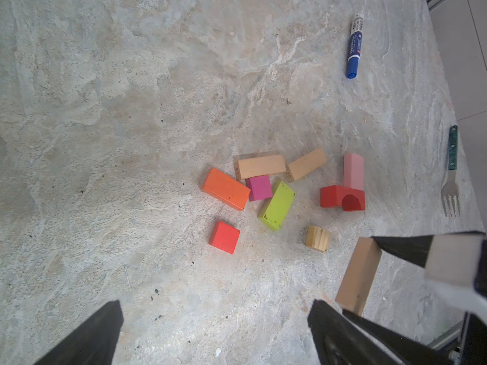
Once the photo is flipped left to right, which side of the frame holds the small tan block near (318, 236), right or left?
(A) right
(B) left
B
From the middle of the image, which direction, left or right, should a sideways sweep go so that it reaches the border having never met the small tan block near (318, 236)?
(A) right
(B) left
B
